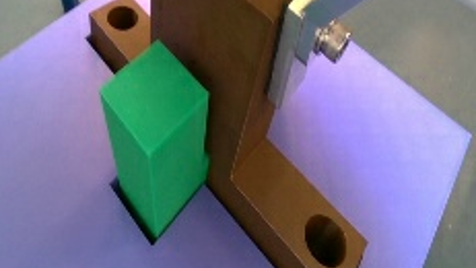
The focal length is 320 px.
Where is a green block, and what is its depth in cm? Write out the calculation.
Location: (155, 110)
Endpoints: (114, 149), (205, 129)
Size in pixels = sqrt((205 - 114)**2 + (149 - 129)**2) = 93 px
True size ~ 3.8 cm
Depth = focal length * true size / size in pixels = 320 * 3.8 / 93 = 13.1 cm
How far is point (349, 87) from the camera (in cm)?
20.4
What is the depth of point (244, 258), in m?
0.151
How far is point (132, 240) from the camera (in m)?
0.152
